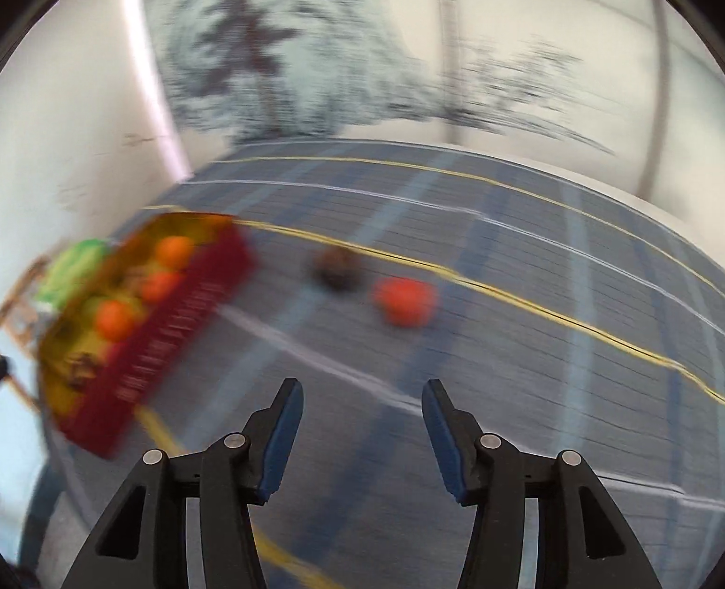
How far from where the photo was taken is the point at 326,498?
11.9cm

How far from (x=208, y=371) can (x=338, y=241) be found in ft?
0.543

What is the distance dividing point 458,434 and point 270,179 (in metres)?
0.455

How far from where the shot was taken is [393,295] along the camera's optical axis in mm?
181

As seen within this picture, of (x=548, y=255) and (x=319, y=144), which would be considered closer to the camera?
(x=548, y=255)

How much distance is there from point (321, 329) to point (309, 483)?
0.104 meters

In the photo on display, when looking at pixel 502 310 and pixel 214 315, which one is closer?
pixel 502 310

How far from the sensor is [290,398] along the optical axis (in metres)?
0.097

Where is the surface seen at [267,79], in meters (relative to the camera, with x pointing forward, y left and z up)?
(0.602, 0.258, 0.598)

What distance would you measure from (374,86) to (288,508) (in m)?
0.759

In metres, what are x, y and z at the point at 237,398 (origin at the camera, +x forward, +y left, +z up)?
(0.165, 0.080, -0.066)

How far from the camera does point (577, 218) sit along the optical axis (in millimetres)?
283

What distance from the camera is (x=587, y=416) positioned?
0.127 meters

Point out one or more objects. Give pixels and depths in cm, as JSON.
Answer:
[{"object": "small orange-red fruit", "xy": [405, 302], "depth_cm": 17.9}, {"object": "dark brown fruit", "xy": [339, 267], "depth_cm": 21.3}]

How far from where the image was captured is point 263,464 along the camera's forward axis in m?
0.065

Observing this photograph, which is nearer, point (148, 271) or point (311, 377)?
point (311, 377)

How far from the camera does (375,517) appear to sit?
0.110 metres

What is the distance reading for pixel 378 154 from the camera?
0.460 metres
